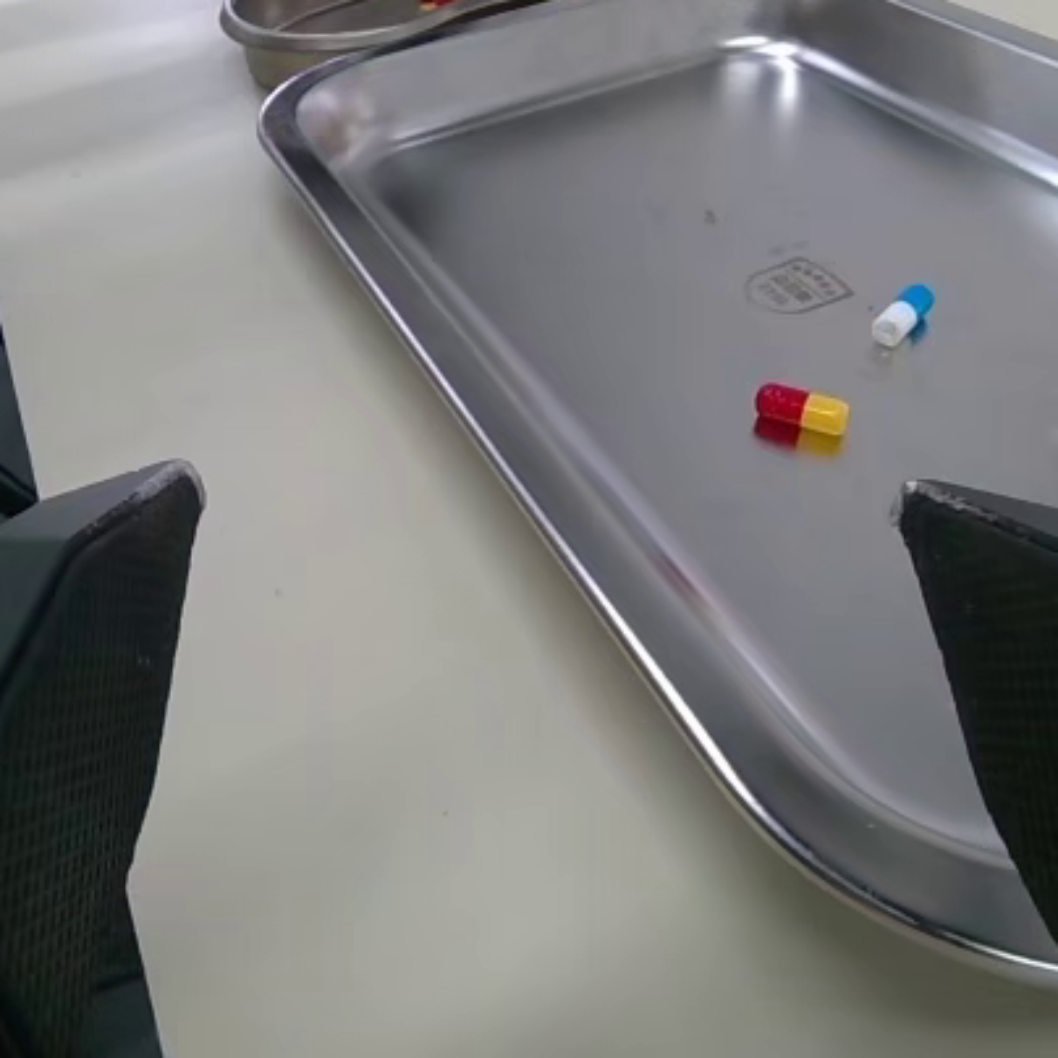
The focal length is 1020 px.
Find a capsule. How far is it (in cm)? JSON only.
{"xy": [792, 404], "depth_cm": 20.7}
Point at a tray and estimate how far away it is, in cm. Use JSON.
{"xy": [621, 208], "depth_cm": 28.5}
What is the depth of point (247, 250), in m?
0.292
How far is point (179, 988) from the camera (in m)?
0.139
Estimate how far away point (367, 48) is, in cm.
32.0
